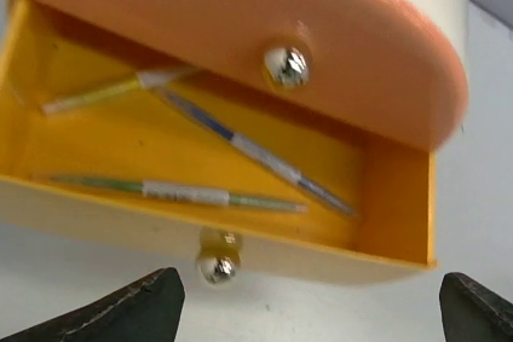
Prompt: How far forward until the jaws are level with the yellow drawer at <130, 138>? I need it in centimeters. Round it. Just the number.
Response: 13

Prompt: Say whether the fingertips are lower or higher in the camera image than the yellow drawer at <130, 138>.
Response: lower

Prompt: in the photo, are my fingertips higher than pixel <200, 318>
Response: yes

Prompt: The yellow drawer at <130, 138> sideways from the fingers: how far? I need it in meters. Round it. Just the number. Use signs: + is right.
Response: -0.11

